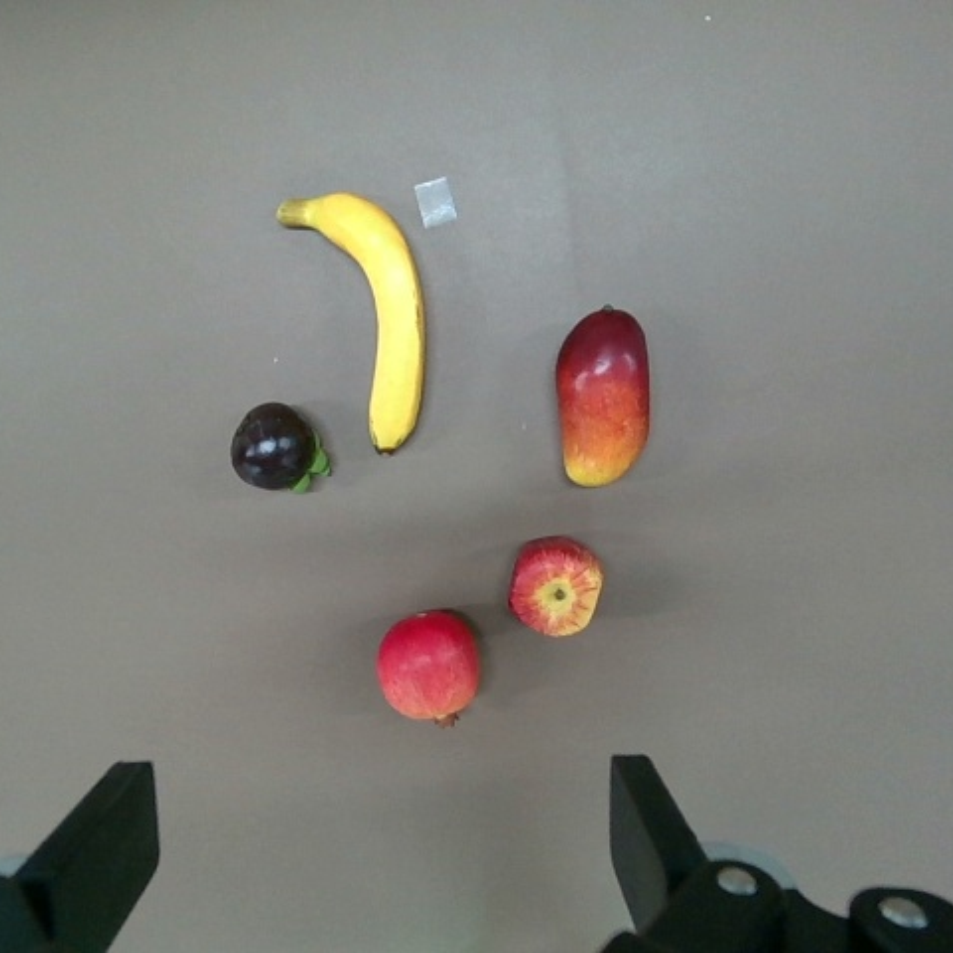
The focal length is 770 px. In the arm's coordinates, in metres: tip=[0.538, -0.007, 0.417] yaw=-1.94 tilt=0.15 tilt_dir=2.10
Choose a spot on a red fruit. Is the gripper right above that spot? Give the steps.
Red fruit: at (427, 656)
Spot straight below the gripper: (476, 452)
Offset right in the image ~ -0.033 m
Offset up in the image ~ -0.136 m
Image right, in the arm's axes = (cos(yaw), sin(yaw)) = (cos(-1.94), sin(-1.94)) = (-0.361, -0.933)
Image up, in the arm's axes = (-sin(yaw), cos(yaw)) = (0.933, -0.361)
Move = offset right * image right + offset up * image up = -0.033 * (-0.361, -0.933) + (-0.136) * (0.933, -0.361) = (-0.115, 0.080) m
New position = tip + move = (0.538, -0.007) + (-0.115, 0.080) = (0.423, 0.073) m
Length of the move = sqrt((-0.115)**2 + 0.080**2) = 0.140 m
Lined up (within 0.02 m)? 0.140 >= 0.02, so no
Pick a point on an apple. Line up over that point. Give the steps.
Apple: at (556, 580)
Spot straight below the gripper: (476, 452)
Offset right in the image ~ 0.057 m
Offset up in the image ~ -0.080 m
Image right, in the arm's axes = (cos(yaw), sin(yaw)) = (cos(-1.94), sin(-1.94)) = (-0.361, -0.933)
Image up, in the arm's axes = (-sin(yaw), cos(yaw)) = (0.933, -0.361)
Move = offset right * image right + offset up * image up = 0.057 * (-0.361, -0.933) + (-0.080) * (0.933, -0.361) = (-0.095, -0.024) m
New position = tip + move = (0.538, -0.007) + (-0.095, -0.024) = (0.443, -0.031) m
Length of the move = sqrt((-0.095)**2 + (-0.024)**2) = 0.098 m
Lined up before the move (within 0.02 m)? 0.098 >= 0.02, so no
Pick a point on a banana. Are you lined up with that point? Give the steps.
Banana: at (348, 219)
Spot straight below the gripper: (476, 452)
Offset right in the image ~ -0.086 m
Offset up in the image ~ 0.166 m
Image right, in the arm's axes = (cos(yaw), sin(yaw)) = (cos(-1.94), sin(-1.94)) = (-0.361, -0.933)
Image up, in the arm's axes = (-sin(yaw), cos(yaw)) = (0.933, -0.361)
Move = offset right * image right + offset up * image up = -0.086 * (-0.361, -0.933) + 0.166 * (0.933, -0.361) = (0.186, 0.020) m
New position = tip + move = (0.538, -0.007) + (0.186, 0.020) = (0.724, 0.013) m
Length of the move = sqrt(0.186**2 + 0.020**2) = 0.187 m
Lined up (within 0.02 m)? 0.187 >= 0.02, so no
